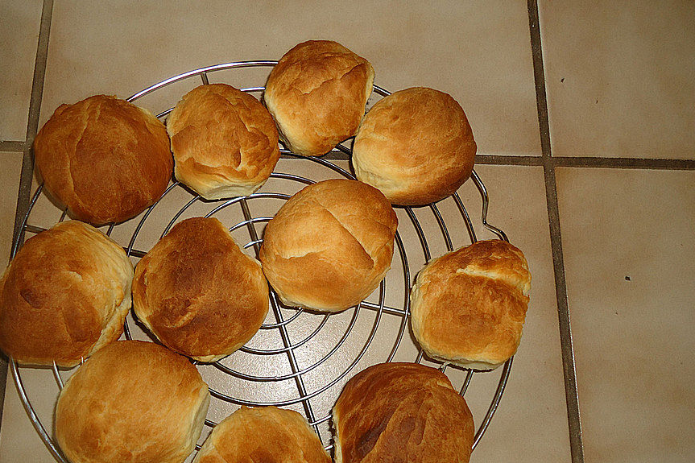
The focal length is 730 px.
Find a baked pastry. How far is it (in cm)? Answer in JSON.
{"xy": [131, 414], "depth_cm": 42.4}
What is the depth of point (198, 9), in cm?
56.2
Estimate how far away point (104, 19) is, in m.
0.557
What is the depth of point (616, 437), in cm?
51.9
